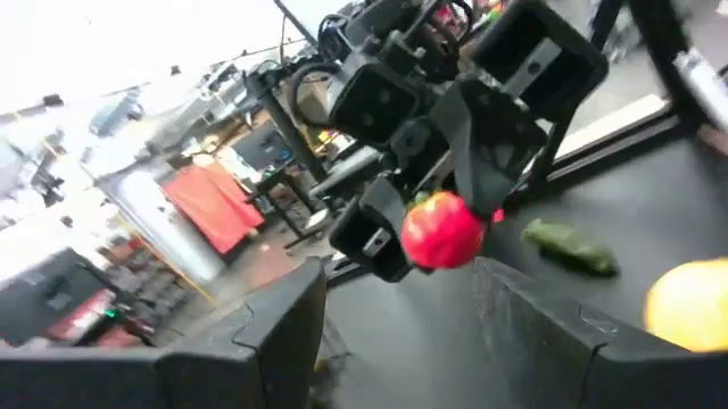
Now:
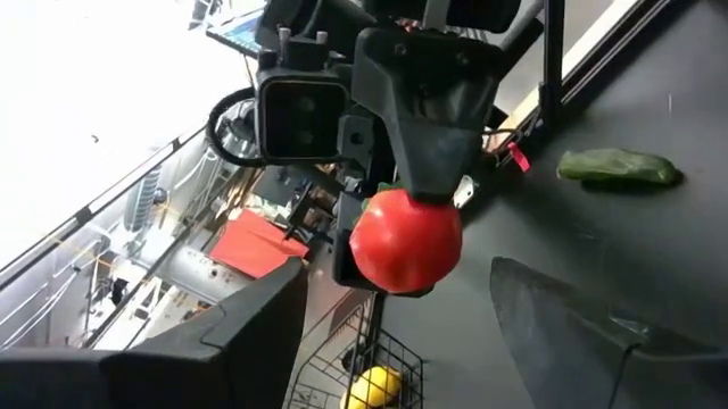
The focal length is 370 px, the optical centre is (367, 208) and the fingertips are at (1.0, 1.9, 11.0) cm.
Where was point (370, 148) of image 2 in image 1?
[414, 154]
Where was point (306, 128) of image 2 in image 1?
[371, 113]
